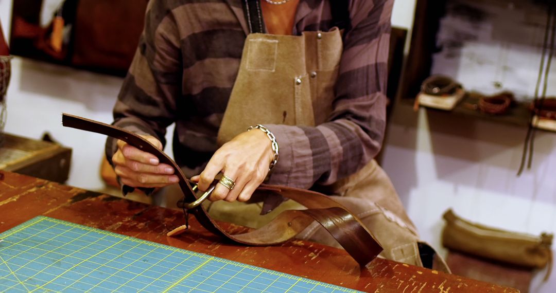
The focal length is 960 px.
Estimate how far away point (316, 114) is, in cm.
167.7
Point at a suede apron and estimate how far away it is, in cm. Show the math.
Position in the image: (309, 103)
Opposite edges: (247, 36), (397, 260)
Span in pixels = √((397 − 247)² + (260 − 36)²) = 270 px
Actual span ≈ 45.8 cm
Distance from the camera = focal length × actual span ÷ span in pixels = 960 × 45.8 ÷ 270 = 162.8 cm
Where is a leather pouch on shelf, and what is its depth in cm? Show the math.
Position in the image: (496, 242)
Opposite edges: (444, 230), (551, 256)
Span in pixels = √((551 − 444)² + (256 − 230)²) = 110 px
Actual span ≈ 26.5 cm
Distance from the camera = focal length × actual span ÷ span in pixels = 960 × 26.5 ÷ 110 = 231.3 cm
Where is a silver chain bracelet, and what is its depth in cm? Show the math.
Position in the image: (272, 140)
Opposite edges: (260, 124), (277, 162)
Span in pixels = √((277 − 260)² + (162 − 124)²) = 42 px
Actual span ≈ 6.3 cm
Distance from the camera = focal length × actual span ÷ span in pixels = 960 × 6.3 ÷ 42 = 144.0 cm
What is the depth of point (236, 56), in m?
1.624
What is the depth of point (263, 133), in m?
1.448
